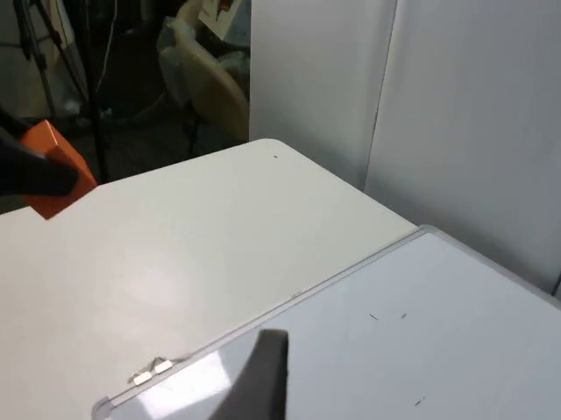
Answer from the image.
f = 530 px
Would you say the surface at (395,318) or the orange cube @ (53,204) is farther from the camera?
Farther: the surface at (395,318)
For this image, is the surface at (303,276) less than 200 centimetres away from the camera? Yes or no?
Yes
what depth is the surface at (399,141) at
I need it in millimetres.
Around 931 millimetres.
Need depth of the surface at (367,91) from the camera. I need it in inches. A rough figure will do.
Somewhere near 38 inches.
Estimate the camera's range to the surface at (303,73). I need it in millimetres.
Depth: 1075 millimetres.
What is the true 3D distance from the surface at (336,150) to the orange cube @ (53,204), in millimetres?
They're about 728 millimetres apart.
